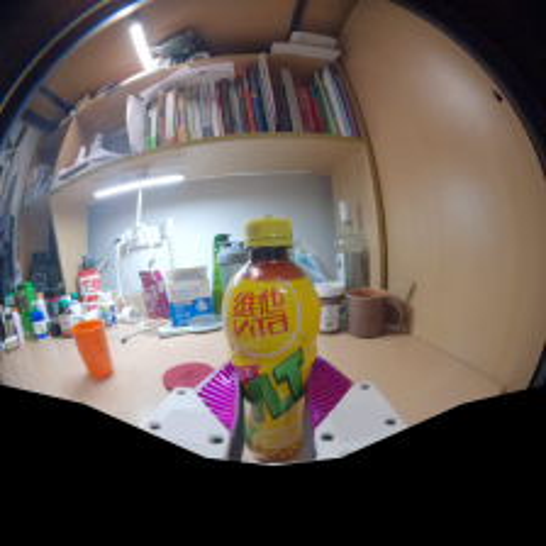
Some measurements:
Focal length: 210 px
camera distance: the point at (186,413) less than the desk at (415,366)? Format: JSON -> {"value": true}
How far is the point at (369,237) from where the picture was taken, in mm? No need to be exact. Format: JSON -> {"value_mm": 519}
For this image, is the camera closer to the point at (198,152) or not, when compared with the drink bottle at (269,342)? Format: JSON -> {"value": false}
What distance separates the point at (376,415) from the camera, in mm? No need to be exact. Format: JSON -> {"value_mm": 65}
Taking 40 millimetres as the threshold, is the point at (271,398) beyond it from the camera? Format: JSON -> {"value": true}
